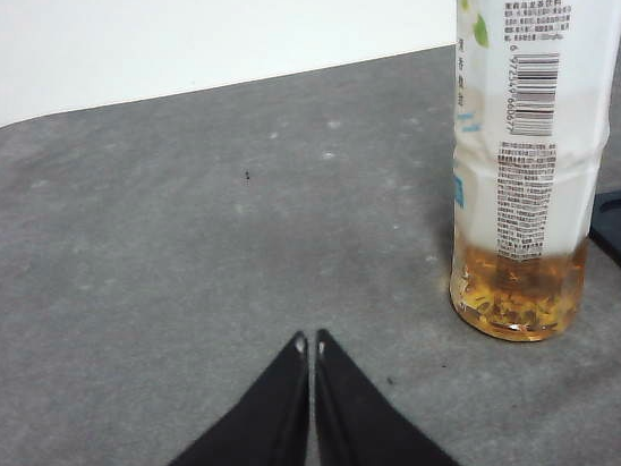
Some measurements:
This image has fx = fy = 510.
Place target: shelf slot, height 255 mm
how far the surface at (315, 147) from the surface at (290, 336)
24.2 cm
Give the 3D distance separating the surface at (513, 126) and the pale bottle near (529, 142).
0.9 cm
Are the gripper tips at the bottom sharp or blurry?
Blurry
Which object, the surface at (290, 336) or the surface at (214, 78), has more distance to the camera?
the surface at (214, 78)
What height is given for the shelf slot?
The shelf slot's height is given as 255 mm.
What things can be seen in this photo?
A labelled bottle, dark gripper tips and part of a dark object
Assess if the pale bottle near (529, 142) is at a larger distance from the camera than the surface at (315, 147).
no
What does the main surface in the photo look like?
A dark grey, flat surface
